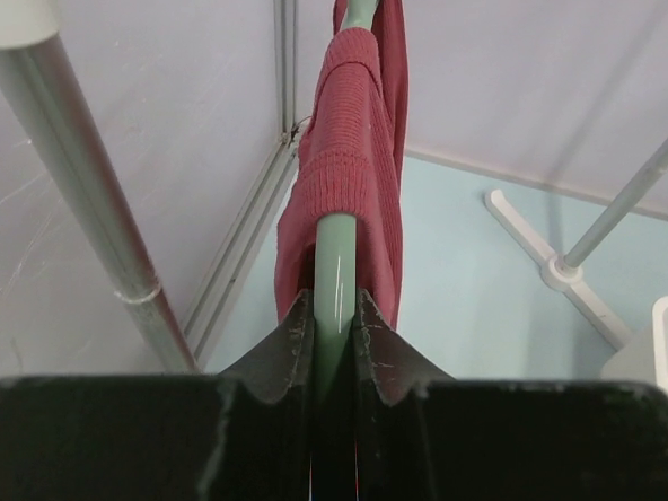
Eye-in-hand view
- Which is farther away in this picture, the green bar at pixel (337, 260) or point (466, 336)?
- Point (466, 336)
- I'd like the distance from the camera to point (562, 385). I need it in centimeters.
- 3.4 cm
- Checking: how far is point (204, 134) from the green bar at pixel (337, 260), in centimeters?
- 51.6 cm
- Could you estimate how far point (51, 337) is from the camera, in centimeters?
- 40.2 cm
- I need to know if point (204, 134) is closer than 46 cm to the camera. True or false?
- False
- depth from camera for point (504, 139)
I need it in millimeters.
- 803 mm
